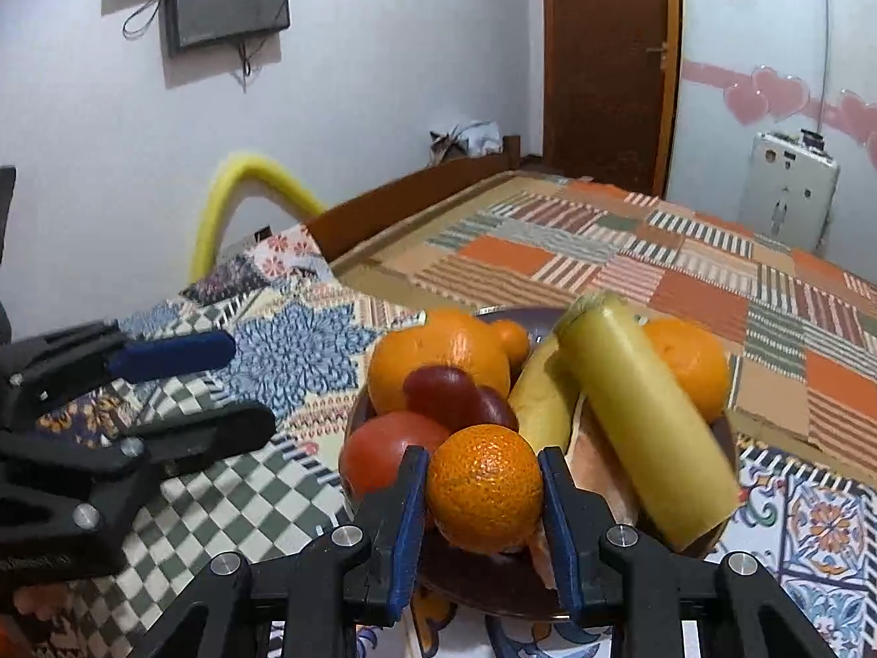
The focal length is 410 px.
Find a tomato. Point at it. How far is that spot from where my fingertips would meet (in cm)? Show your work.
Where the fingertips would meet: at (482, 474), depth ~ 12.9 cm
Tomato: at (386, 452), depth ~ 13.3 cm
Forward = object depth - fingertip depth = 13.3 - 12.9 = 0.4 cm
Right of the fingertips ~ -3.2 cm
Down from the fingertips ~ -0.6 cm
Total distance = sqrt(forward**2 + right**2 + down**2) = sqrt(0.4**2 + (-3.2)**2 + (-0.6)**2) = 3.3 cm
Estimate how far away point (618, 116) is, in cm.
212.1
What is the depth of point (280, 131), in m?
1.09
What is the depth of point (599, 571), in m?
0.07
